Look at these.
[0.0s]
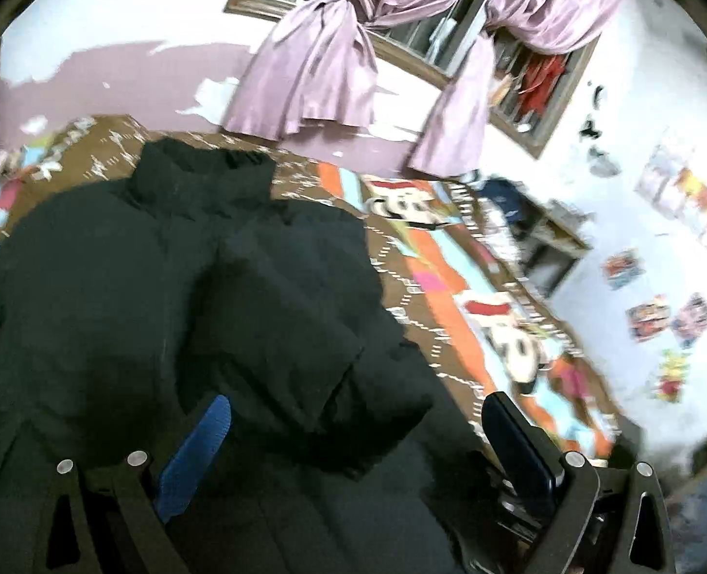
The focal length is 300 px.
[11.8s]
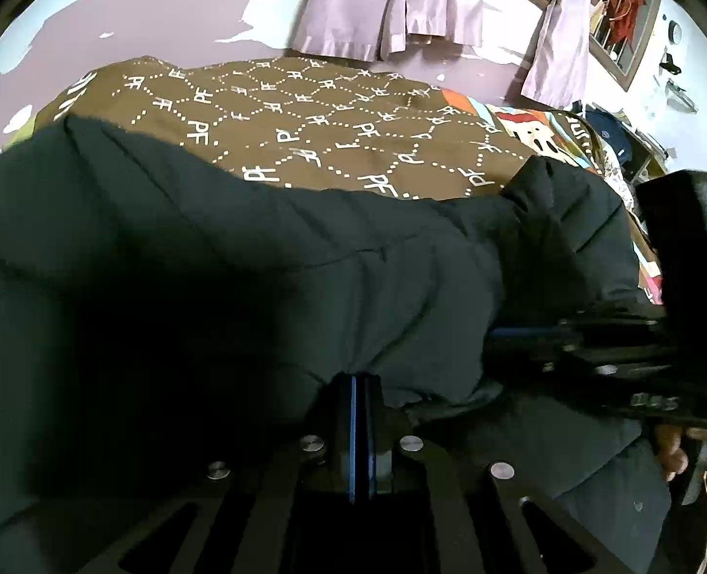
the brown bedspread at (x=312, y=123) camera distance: 13.5 inches.
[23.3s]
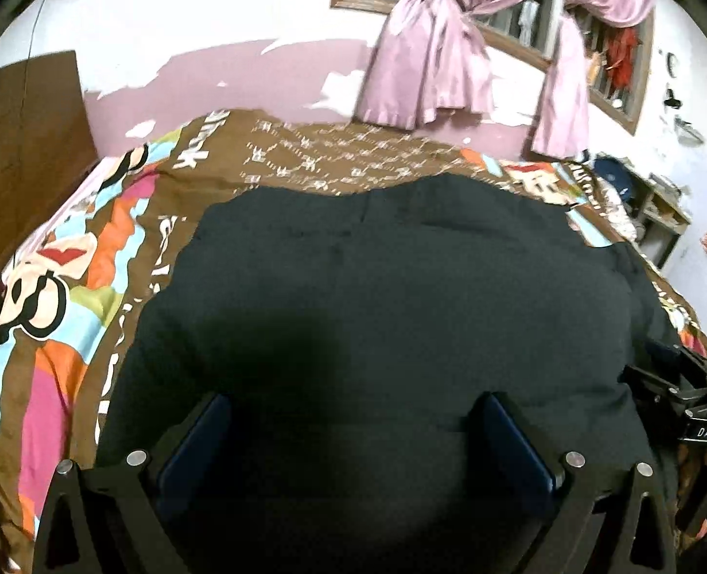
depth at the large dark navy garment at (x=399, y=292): 5.6 inches.
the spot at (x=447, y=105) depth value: 31.7 inches.
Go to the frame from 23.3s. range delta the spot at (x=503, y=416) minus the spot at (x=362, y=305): -1.8 inches.
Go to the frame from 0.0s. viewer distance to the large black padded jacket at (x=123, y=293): 8.3 inches.
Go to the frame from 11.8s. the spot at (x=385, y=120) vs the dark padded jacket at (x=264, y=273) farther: The spot at (x=385, y=120).
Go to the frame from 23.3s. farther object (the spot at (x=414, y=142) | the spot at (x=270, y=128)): The spot at (x=414, y=142).
